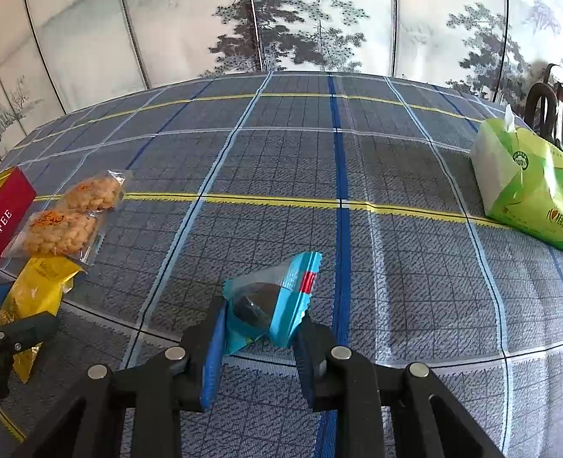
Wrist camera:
For the surface at (212, 451) and the surface at (98, 349), whose distance to the camera is larger? Use a full sentence. -> Of the surface at (212, 451) and the surface at (98, 349), the one farther from the camera is the surface at (98, 349).
what is distance between the surface at (217, 95) and the surface at (214, 72)
Answer in centimeters. Use a full sentence. -> The surface at (214, 72) lies at a distance from the surface at (217, 95) of about 62.4cm.
what's the real distance the surface at (98, 349) to the surface at (124, 235)
Answer in centimeters. Use a full sentence. -> Measured point to point, the surface at (98, 349) and the surface at (124, 235) are 8.8cm apart.
Find the distance between the surface at (372, 112) and the camera. Answer in centimeters. Use a full sentence. -> The camera is separated from the surface at (372, 112) by 28.2cm.
